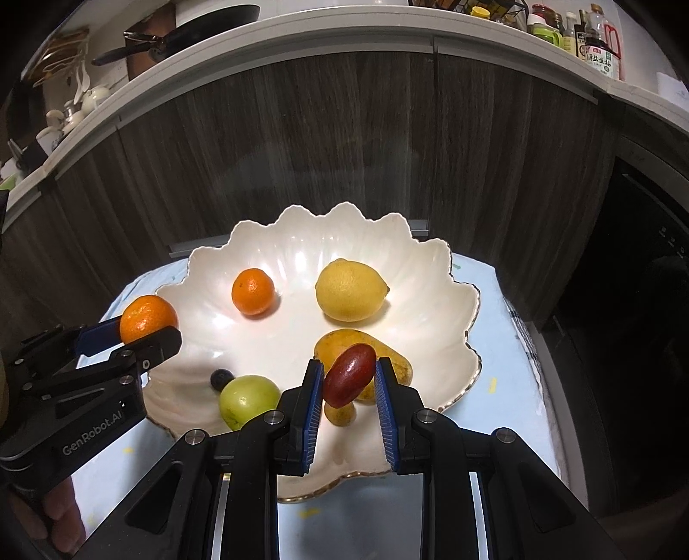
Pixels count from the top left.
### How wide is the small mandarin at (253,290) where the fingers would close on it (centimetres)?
About 4.8 cm

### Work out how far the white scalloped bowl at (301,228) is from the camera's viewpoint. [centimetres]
About 29.4 cm

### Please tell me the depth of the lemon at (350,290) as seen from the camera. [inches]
About 8.6 in

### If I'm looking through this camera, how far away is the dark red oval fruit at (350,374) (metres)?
About 0.114 m

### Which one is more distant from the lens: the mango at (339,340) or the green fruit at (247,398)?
The mango

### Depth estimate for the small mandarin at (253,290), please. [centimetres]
About 24.4 cm

